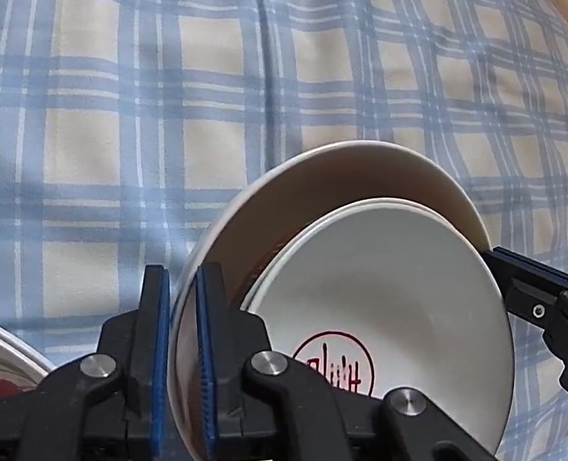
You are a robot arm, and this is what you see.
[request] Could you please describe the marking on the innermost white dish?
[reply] It has a red circle with red lettering or symbols inside it.
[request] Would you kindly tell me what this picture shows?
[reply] Black gripper fingers are positioned around the rim of a large bowl with smaller white dishware nested inside, on a checked cloth, with part of another dish at the left edge.
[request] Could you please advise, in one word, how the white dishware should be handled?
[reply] Gently
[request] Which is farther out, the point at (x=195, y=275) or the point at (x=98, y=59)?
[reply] the point at (x=98, y=59)
